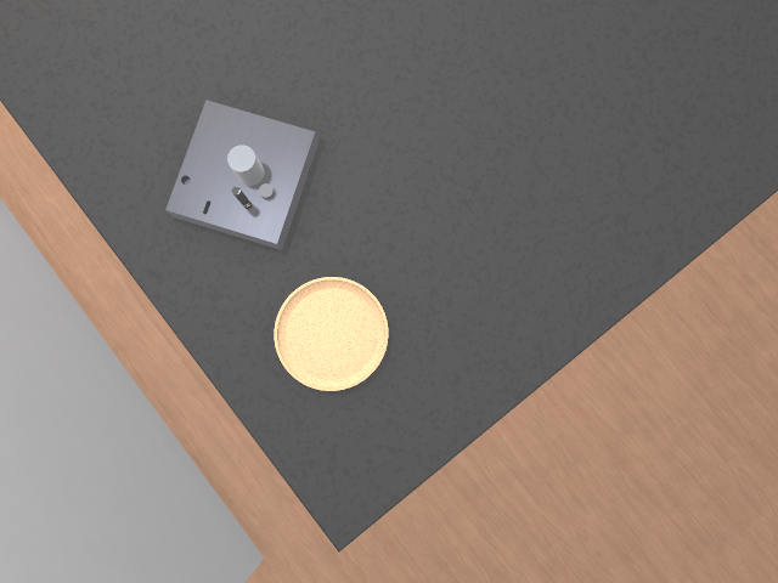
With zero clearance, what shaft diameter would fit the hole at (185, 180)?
0.011 meters
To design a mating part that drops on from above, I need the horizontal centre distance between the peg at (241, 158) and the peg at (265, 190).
0.032 meters
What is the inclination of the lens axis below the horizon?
82 degrees
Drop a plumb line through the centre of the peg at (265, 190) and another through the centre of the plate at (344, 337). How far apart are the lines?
0.183 meters
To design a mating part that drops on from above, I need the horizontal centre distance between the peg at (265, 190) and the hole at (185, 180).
0.101 meters
